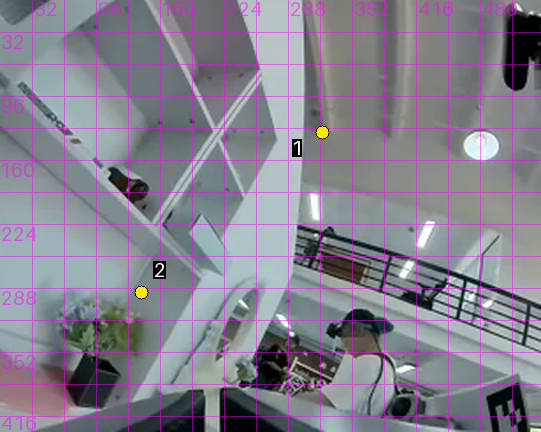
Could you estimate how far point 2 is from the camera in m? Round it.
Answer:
Approx. 0.8 metres
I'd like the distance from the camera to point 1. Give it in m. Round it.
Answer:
Approx. 6.3 metres
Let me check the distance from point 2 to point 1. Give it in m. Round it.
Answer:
Approx. 6.2 metres
